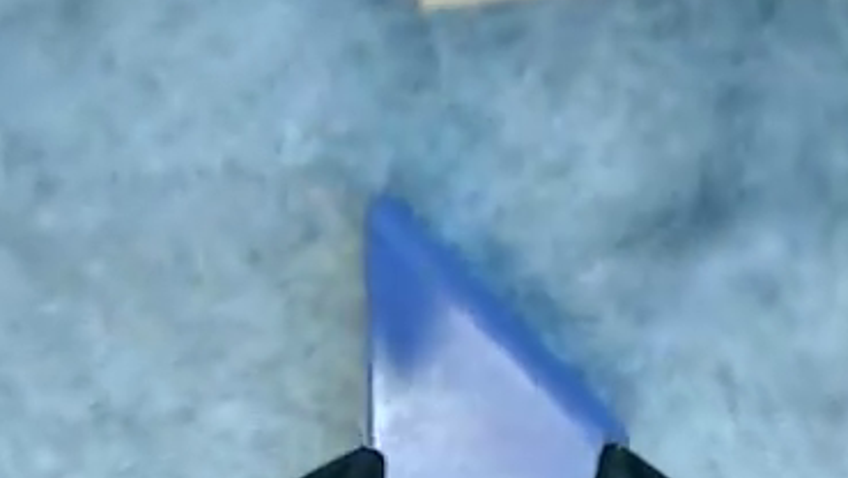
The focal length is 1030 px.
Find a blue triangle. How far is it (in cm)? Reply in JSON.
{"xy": [490, 433], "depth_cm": 13.5}
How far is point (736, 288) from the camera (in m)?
0.131
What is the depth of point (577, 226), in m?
0.130
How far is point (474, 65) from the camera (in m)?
0.124
